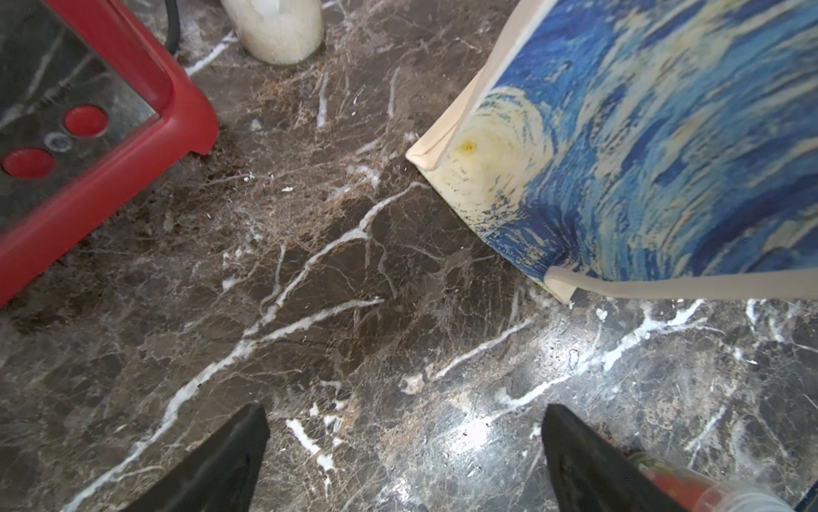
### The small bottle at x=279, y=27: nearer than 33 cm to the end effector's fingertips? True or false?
True.

